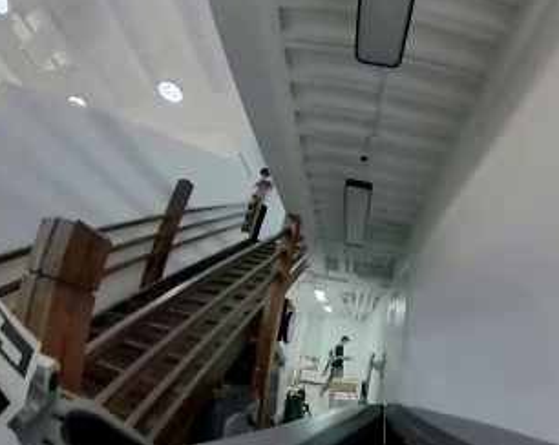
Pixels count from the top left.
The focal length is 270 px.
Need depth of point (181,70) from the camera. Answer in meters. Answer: 2.78
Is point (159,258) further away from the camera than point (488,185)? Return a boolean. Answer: true
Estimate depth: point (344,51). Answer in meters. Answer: 1.30
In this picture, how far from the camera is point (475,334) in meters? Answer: 0.74
